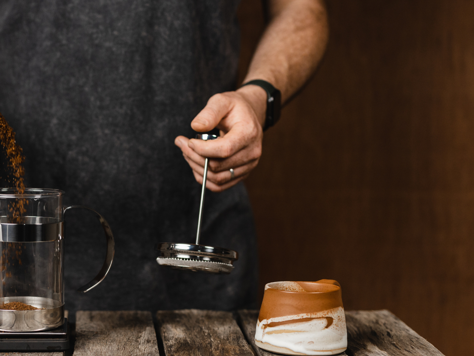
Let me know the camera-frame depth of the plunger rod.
around 36.0 in
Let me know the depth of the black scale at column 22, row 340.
around 32.3 in
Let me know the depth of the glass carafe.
around 34.2 in
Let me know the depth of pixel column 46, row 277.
around 34.4 in
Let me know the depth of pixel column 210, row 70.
around 47.2 in
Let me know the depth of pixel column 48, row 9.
around 44.5 in
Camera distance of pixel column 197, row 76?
around 45.8 in
